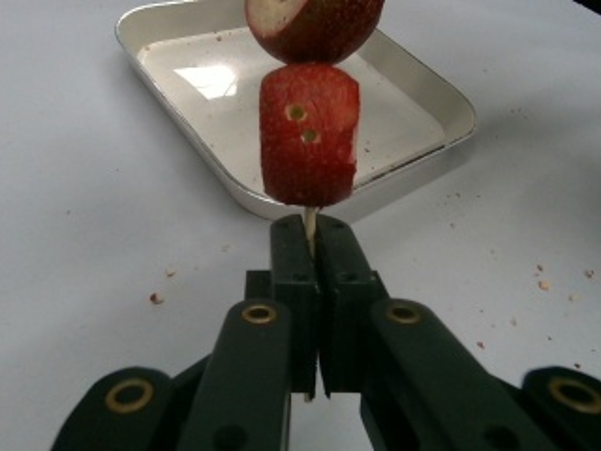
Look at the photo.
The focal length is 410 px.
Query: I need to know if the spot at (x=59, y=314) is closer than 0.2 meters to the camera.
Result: yes
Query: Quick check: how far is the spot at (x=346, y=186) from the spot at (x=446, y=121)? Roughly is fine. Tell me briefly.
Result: Close to 0.17 meters.
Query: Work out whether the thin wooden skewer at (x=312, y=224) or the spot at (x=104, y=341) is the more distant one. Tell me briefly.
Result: The spot at (x=104, y=341) is the farther one.
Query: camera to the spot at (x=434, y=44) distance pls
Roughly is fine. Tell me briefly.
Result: 0.31 meters from the camera.
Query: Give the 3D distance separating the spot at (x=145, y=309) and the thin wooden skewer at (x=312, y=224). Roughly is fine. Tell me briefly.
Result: That's roughly 0.07 meters.
